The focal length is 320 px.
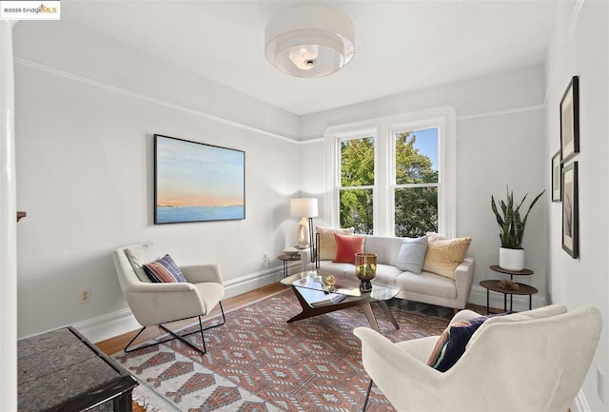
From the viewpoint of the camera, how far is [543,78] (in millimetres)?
3309

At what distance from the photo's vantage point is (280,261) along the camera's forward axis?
473cm

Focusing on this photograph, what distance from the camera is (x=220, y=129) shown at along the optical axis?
12.6 ft

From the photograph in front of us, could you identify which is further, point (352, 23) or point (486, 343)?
point (352, 23)

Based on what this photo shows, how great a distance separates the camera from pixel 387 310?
9.36 feet

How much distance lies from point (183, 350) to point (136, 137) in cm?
198

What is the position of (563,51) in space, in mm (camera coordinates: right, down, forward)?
(1812, -1077, 2211)

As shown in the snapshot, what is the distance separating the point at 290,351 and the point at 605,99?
95.9 inches

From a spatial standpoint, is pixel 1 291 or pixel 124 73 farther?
pixel 124 73

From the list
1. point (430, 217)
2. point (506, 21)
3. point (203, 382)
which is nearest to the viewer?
point (203, 382)

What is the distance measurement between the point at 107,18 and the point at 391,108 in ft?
10.7

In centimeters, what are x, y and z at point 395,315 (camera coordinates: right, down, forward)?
(94, 113, 327)

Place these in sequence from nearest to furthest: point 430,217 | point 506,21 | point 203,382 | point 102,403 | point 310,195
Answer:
point 102,403, point 203,382, point 506,21, point 430,217, point 310,195

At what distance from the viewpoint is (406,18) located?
252cm

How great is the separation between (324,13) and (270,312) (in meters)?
2.77

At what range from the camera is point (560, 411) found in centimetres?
118

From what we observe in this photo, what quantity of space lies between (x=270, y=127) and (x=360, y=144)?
134 cm

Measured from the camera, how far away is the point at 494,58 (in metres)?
3.21

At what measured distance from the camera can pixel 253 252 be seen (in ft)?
14.1

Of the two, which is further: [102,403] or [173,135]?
[173,135]

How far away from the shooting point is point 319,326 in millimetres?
2986

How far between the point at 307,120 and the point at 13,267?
5051 millimetres

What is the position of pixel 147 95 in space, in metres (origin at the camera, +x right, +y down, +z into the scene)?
(-1.54, -1.08, 3.10)
